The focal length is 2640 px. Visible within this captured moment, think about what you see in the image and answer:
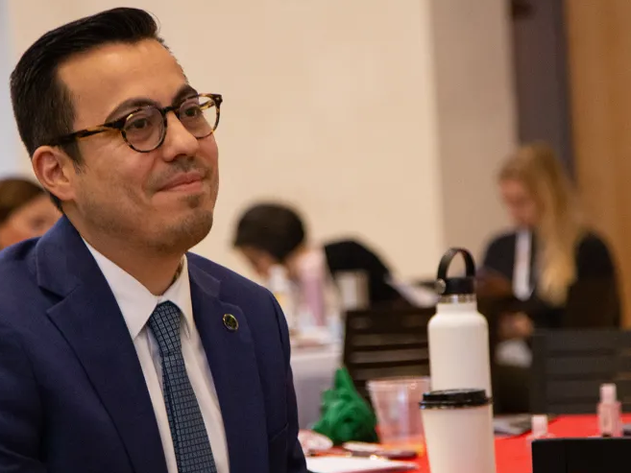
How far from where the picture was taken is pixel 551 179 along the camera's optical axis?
11953 millimetres

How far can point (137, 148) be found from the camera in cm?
363

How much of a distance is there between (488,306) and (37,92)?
512 centimetres

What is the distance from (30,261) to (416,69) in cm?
924

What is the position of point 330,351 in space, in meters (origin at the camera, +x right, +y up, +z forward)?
(0.05, -0.39, 8.85)

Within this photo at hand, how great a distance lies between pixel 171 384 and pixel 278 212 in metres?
7.04

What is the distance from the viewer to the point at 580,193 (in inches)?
590

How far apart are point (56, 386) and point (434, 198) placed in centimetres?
951

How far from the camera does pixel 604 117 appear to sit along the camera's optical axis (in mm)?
14825

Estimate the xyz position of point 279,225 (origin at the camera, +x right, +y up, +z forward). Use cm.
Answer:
(-14, 4, 1063)

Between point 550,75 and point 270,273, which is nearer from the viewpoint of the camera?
point 270,273

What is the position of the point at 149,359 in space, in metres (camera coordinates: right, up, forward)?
(-0.23, -0.17, 3.65)

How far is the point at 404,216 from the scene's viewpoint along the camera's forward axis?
12.9m

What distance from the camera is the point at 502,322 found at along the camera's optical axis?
11422 mm

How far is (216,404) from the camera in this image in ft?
12.3

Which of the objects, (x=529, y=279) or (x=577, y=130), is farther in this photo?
(x=577, y=130)

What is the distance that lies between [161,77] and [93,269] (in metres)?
0.29

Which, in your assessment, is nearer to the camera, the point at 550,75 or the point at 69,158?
the point at 69,158

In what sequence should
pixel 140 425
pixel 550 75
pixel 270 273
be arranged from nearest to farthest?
pixel 140 425
pixel 270 273
pixel 550 75

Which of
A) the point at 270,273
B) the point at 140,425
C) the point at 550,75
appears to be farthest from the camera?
the point at 550,75

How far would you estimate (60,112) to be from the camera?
3715mm

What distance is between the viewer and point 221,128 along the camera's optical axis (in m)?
13.2

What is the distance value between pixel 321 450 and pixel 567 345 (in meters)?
1.44
